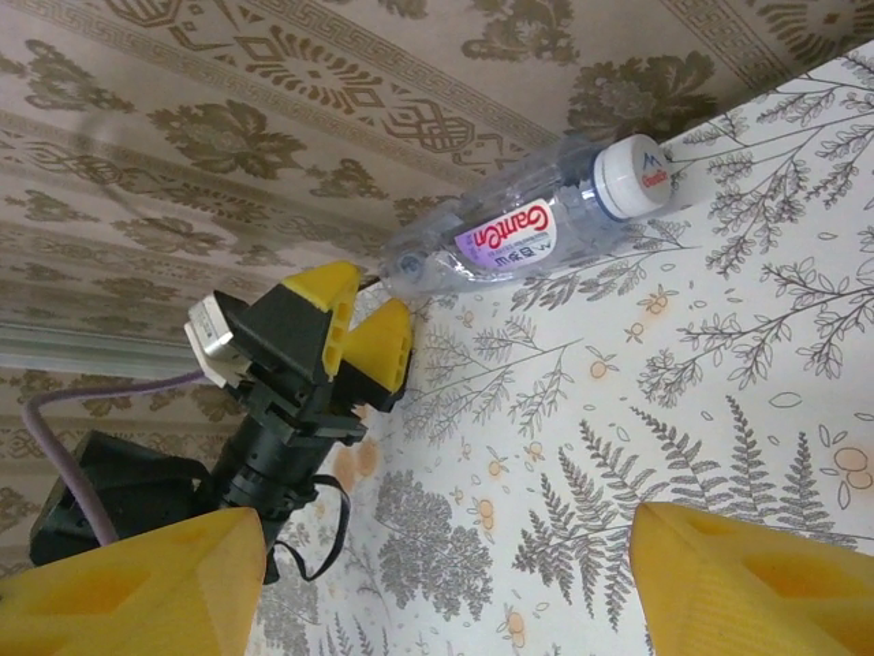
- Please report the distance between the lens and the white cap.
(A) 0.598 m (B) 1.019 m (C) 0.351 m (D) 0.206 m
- D
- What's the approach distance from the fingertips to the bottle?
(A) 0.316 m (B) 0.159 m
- B
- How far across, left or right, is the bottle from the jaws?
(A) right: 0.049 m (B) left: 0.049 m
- A
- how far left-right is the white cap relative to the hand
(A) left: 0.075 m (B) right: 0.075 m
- B
